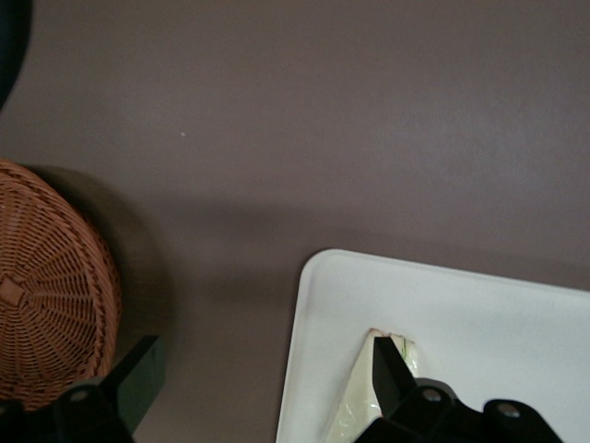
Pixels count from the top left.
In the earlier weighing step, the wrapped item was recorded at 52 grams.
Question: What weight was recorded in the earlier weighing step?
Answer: 52 grams

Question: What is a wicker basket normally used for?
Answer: Holding or serving items such as bread or fruit

Question: how far away is the basket at (46,286) from the camera in this shot
Answer in mm.
Answer: Roughly 377 millimetres.

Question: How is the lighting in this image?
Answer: The lighting is fairly dim, with soft shadows on the surface.

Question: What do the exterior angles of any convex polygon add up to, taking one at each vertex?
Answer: They always add up to 360 degrees.

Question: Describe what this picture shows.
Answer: A round woven basket and a white tray holding a pale, plastic-wrapped item sit on a brownish-grey surface, with dark gripper parts visible along the bottom edge.

Question: Please estimate how far the point at (355,397) lies from the basket at (46,286). Answer in mm.
Answer: It's about 343 millimetres.

